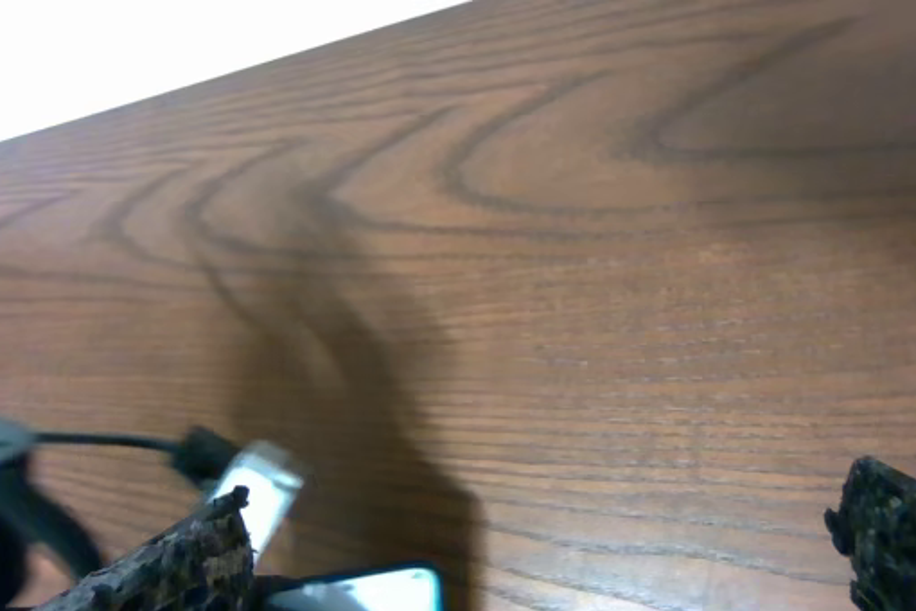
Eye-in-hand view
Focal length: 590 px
Operator: How far off are the gripper fingertips from the phone at (x=372, y=608) in centimeters?
Robot: The phone at (x=372, y=608) sits 20.7cm from the gripper's fingertips.
